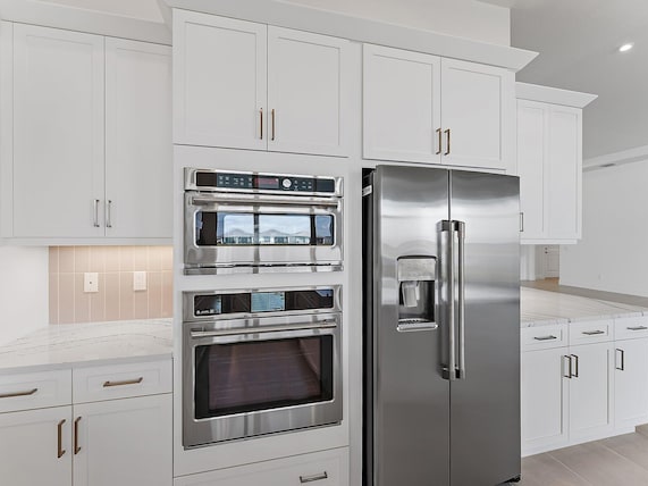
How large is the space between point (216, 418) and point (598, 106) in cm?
636

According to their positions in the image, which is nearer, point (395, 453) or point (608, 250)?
point (395, 453)

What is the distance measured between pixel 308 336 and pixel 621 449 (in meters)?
2.48

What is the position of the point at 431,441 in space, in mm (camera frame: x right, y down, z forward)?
(571, 1047, 1960)

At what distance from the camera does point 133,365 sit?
169cm

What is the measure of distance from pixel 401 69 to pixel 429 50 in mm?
215

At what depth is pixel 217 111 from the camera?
5.73 ft

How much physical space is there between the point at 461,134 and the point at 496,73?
46 cm

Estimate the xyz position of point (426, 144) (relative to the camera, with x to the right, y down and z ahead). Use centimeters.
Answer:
(58, -56, 210)

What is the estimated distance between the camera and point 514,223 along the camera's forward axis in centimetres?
211

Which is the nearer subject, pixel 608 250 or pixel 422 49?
pixel 422 49

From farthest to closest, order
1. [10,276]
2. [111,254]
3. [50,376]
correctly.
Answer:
[111,254]
[10,276]
[50,376]

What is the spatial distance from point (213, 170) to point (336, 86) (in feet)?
2.55

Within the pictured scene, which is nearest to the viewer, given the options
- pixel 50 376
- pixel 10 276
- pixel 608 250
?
pixel 50 376

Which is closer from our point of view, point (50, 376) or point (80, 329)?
point (50, 376)

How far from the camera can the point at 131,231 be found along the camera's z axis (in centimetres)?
200

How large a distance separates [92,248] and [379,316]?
5.83 ft

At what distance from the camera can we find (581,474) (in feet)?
7.63

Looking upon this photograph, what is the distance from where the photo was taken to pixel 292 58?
185 cm

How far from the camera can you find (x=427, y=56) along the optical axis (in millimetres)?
2095

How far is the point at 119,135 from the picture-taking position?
1979 millimetres

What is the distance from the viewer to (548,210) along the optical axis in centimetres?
288

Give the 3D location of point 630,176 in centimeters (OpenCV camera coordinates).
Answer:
(668, -145, 805)
